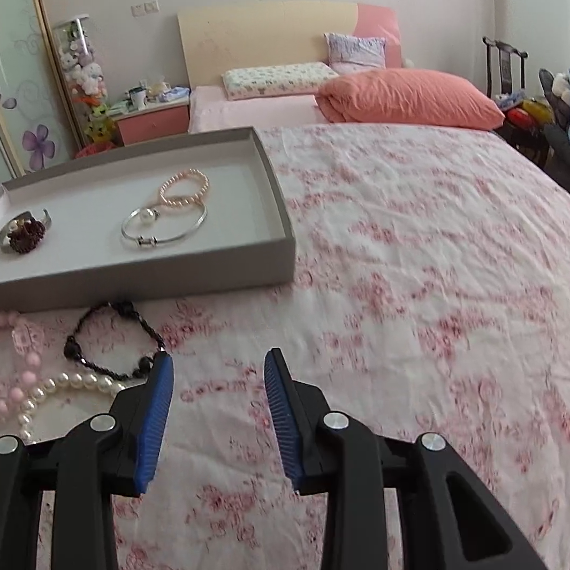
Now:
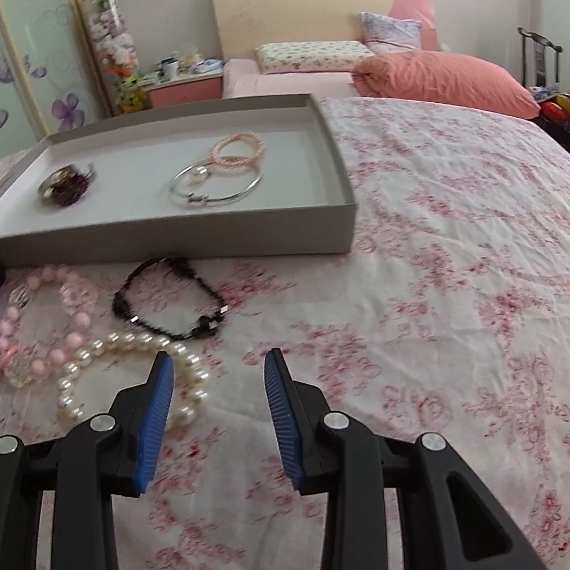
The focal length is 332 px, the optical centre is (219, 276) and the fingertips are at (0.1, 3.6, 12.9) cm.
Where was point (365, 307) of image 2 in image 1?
[298, 343]
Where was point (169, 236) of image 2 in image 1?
[118, 280]
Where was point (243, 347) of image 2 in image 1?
[180, 385]
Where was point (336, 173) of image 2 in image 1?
[277, 207]
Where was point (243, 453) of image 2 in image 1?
[180, 483]
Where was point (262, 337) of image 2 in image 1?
[197, 376]
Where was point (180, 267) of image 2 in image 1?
[125, 310]
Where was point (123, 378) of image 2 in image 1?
[75, 414]
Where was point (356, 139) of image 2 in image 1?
[303, 170]
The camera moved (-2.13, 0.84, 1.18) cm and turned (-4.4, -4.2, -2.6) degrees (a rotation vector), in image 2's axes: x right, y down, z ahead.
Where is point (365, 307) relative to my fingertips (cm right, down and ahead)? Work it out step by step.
Same point in image 1: (298, 343)
Lens distortion: too large to triangulate
Estimated depth ≈ 15.7 cm
Right of the camera ≈ 7.5 cm
Down from the camera ≈ 1.6 cm
Offset = (right, down, depth) − fingertips = (7.5, 1.6, 15.7) − (0.1, 3.6, 12.9) = (7.4, -2.0, 2.8) cm
Between the fingers? no
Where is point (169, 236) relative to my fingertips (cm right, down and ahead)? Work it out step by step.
Same point in image 1: (118, 280)
Lens distortion: too large to triangulate
Estimated depth ≈ 18.4 cm
Right of the camera = (x − centre x) × depth ÷ focal length = (169 − 219) × 18.4 ÷ 332 = -2.8 cm
Down from the camera = (y − centre y) × depth ÷ focal length = (236 − 276) × 18.4 ÷ 332 = -2.2 cm
Offset = (right, down, depth) − fingertips = (-2.8, -2.2, 18.4) − (0.1, 3.6, 12.9) = (-2.9, -5.8, 5.5) cm
Between the fingers? no
